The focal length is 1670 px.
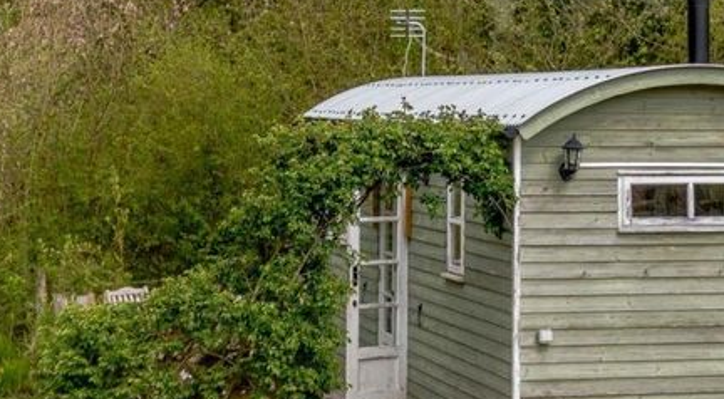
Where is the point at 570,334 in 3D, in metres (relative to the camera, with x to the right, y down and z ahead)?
(1.43, 0.92, 11.44)

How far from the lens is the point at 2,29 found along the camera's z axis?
64.5 ft

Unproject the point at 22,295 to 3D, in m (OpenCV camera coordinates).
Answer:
(-2.95, 0.84, 14.68)

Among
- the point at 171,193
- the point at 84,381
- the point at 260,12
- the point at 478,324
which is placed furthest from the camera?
the point at 260,12

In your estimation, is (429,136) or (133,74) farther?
(133,74)

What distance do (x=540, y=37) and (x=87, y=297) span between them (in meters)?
7.71

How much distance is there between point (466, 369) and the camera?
1239 centimetres

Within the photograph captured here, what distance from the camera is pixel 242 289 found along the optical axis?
10.6 m

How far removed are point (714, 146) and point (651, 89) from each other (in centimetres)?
64

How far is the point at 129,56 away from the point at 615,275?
7.24m

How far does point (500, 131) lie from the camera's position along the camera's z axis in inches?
445

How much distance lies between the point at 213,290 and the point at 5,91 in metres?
6.70

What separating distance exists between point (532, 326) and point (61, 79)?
21.8 ft

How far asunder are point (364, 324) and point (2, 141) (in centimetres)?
401

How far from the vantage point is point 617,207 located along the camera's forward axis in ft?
37.9

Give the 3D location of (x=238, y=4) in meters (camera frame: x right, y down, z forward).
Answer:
(-1.54, -2.44, 20.88)

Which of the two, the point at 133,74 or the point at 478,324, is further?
the point at 133,74

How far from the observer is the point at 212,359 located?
1049 cm

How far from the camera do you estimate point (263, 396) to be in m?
10.5

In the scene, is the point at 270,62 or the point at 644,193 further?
the point at 270,62

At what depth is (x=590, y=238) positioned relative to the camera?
37.7 feet

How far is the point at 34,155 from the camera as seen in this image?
15.6m

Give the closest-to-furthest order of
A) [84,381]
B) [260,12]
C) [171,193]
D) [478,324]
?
[84,381], [478,324], [171,193], [260,12]
